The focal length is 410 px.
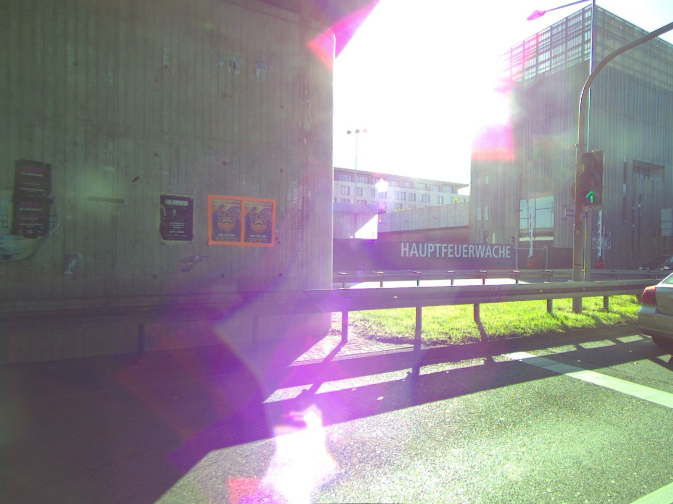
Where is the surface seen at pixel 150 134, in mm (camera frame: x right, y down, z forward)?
(-2342, -1427, 5436)

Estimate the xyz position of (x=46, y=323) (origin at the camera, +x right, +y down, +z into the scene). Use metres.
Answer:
(-2.79, 0.66, 4.22)

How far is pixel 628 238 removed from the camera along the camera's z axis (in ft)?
152

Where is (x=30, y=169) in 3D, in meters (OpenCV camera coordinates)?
(-3.39, -0.88, 4.87)

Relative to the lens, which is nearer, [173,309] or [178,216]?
[173,309]

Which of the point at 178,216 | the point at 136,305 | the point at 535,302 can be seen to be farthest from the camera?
the point at 535,302

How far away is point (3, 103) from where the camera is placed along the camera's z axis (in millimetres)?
4781

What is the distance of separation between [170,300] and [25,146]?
2.29 m

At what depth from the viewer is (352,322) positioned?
7153 millimetres

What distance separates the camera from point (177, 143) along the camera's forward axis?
219 inches

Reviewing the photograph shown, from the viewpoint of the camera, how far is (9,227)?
4.79 m

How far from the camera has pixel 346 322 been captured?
7384mm

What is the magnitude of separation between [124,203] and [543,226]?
56085 mm

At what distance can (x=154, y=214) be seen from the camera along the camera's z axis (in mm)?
5404

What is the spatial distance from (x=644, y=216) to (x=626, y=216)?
392 cm

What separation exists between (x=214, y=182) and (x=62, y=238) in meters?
1.84

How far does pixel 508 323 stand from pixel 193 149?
216 inches

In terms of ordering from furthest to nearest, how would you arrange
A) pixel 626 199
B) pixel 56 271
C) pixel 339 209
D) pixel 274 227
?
pixel 626 199 → pixel 339 209 → pixel 274 227 → pixel 56 271

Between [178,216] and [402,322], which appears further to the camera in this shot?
[402,322]

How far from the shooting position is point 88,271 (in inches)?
202

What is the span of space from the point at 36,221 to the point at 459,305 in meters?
7.11

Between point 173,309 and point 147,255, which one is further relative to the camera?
point 147,255

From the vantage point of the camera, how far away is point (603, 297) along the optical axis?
8967 millimetres
